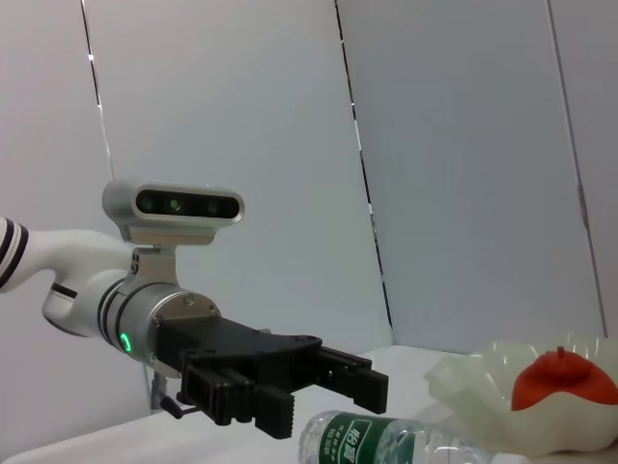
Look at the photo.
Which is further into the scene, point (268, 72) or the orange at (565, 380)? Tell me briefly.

Point (268, 72), by depth.

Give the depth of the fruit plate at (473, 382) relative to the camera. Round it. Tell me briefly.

That's 59 cm.

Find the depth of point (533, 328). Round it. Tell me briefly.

Its depth is about 73 cm.

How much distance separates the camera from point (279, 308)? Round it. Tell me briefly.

92 cm, roughly.

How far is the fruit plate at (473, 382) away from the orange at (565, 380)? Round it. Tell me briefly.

They're about 12 cm apart.

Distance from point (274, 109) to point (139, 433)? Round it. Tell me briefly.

52 cm or so.

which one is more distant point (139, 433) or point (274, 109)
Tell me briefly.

Point (274, 109), by depth.

